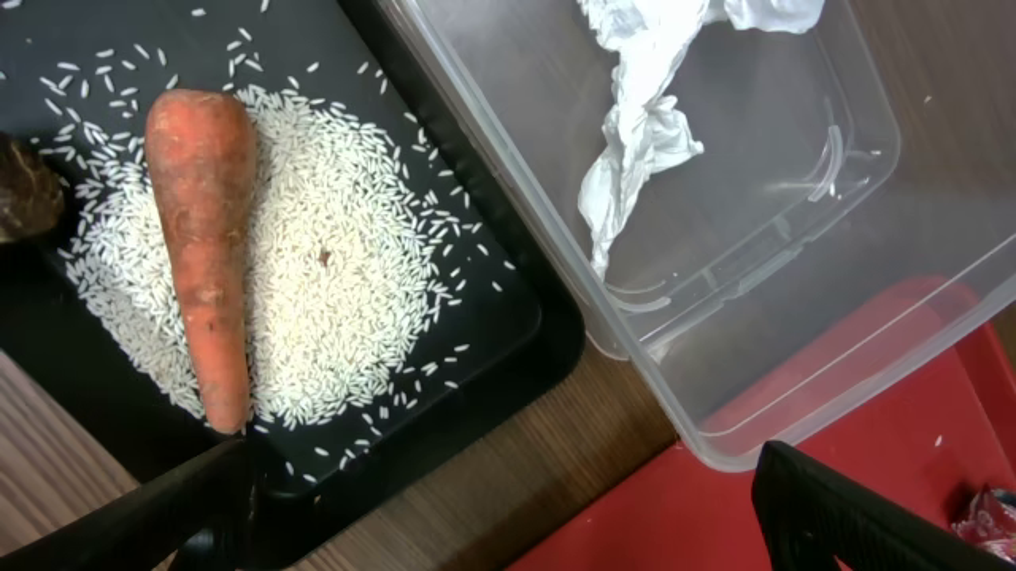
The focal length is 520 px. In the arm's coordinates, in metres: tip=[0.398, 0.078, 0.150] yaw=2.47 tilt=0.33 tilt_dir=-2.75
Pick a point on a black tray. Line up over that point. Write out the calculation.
Black tray: at (54, 340)
Spot straight below the gripper: (454, 300)
Offset right in the image ≈ -0.169 m
Offset up in the image ≈ -0.011 m
Image right, in the arm's axes = (cos(yaw), sin(yaw)) = (cos(2.47), sin(2.47)) = (-0.783, 0.622)
Image up, in the arm's axes = (-sin(yaw), cos(yaw)) = (-0.622, -0.783)
Move = offset right * image right + offset up * image up = -0.169 * (-0.783, 0.622) + (-0.011) * (-0.622, -0.783) = (0.139, -0.097) m
Goal = tip + move = (0.398, 0.078) + (0.139, -0.097) = (0.537, -0.019) m
Distance to move = sqrt(0.139^2 + (-0.097)^2) = 0.169 m
Already lined up (within 0.02 m)? 0.169 >= 0.02, so no
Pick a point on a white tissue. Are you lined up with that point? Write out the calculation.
White tissue: at (646, 29)
Spot straight below the gripper: (454, 300)
Offset right in the image ≈ 0.075 m
Offset up in the image ≈ 0.116 m
Image right, in the arm's axes = (cos(yaw), sin(yaw)) = (cos(2.47), sin(2.47)) = (-0.783, 0.622)
Image up, in the arm's axes = (-sin(yaw), cos(yaw)) = (-0.622, -0.783)
Move = offset right * image right + offset up * image up = 0.075 * (-0.783, 0.622) + 0.116 * (-0.622, -0.783) = (-0.131, -0.044) m
Goal = tip + move = (0.398, 0.078) + (-0.131, -0.044) = (0.267, 0.034) m
Distance to move = sqrt((-0.131)^2 + (-0.044)^2) = 0.138 m
Lined up (within 0.02 m)? 0.138 >= 0.02, so no
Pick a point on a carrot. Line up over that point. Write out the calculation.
Carrot: at (199, 132)
Spot straight below the gripper: (454, 300)
Offset right in the image ≈ -0.093 m
Offset up in the image ≈ 0.072 m
Image right, in the arm's axes = (cos(yaw), sin(yaw)) = (cos(2.47), sin(2.47)) = (-0.783, 0.622)
Image up, in the arm's axes = (-sin(yaw), cos(yaw)) = (-0.622, -0.783)
Move = offset right * image right + offset up * image up = -0.093 * (-0.783, 0.622) + 0.072 * (-0.622, -0.783) = (0.028, -0.114) m
Goal = tip + move = (0.398, 0.078) + (0.028, -0.114) = (0.426, -0.036) m
Distance to move = sqrt(0.028^2 + (-0.114)^2) = 0.117 m
Already lined up (within 0.02 m)? 0.117 >= 0.02, so no
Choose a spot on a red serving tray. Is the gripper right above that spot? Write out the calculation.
Red serving tray: at (923, 444)
Spot straight below the gripper: (454, 300)
Offset right in the image ≈ 0.282 m
Offset up in the image ≈ -0.096 m
Image right, in the arm's axes = (cos(yaw), sin(yaw)) = (cos(2.47), sin(2.47)) = (-0.783, 0.622)
Image up, in the arm's axes = (-sin(yaw), cos(yaw)) = (-0.622, -0.783)
Move = offset right * image right + offset up * image up = 0.282 * (-0.783, 0.622) + (-0.096) * (-0.622, -0.783) = (-0.161, 0.251) m
Goal = tip + move = (0.398, 0.078) + (-0.161, 0.251) = (0.237, 0.329) m
Distance to move = sqrt((-0.161)^2 + 0.251^2) = 0.298 m
Lined up (within 0.02 m)? 0.298 >= 0.02, so no
